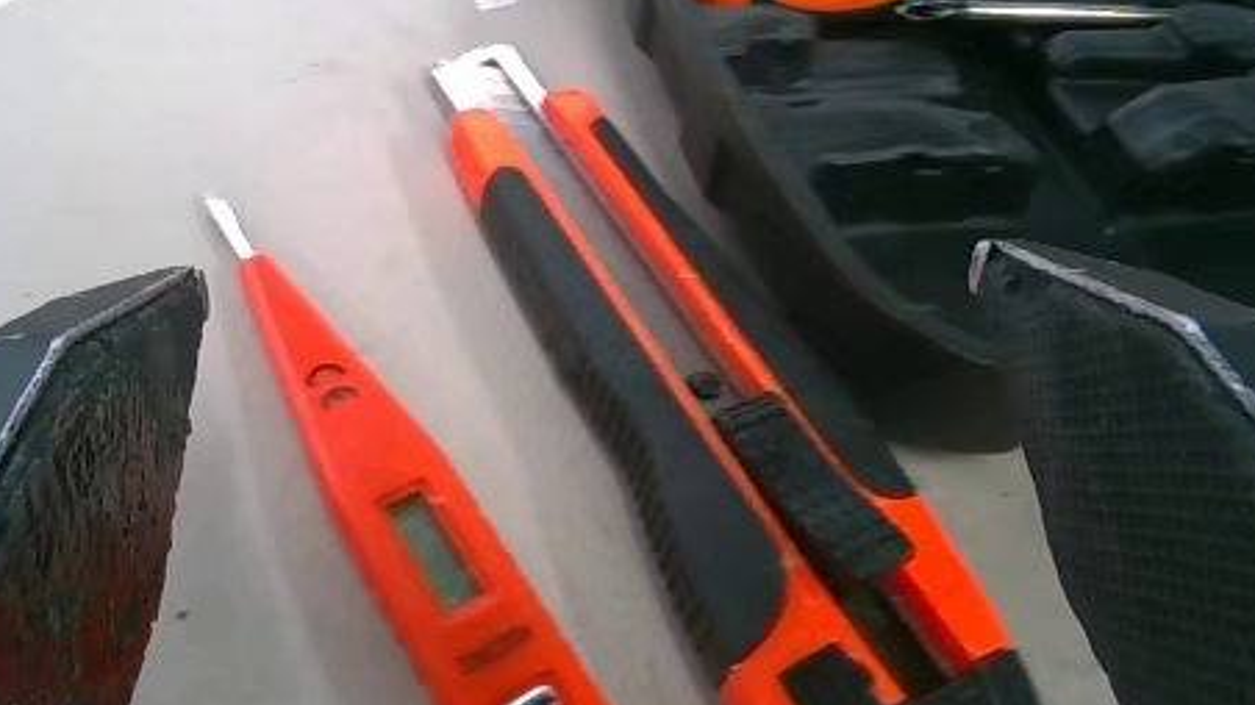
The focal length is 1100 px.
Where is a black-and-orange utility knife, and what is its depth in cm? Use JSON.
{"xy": [845, 631], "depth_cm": 12.9}
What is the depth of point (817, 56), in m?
0.215
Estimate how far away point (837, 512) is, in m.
0.137
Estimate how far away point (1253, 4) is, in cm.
24.0
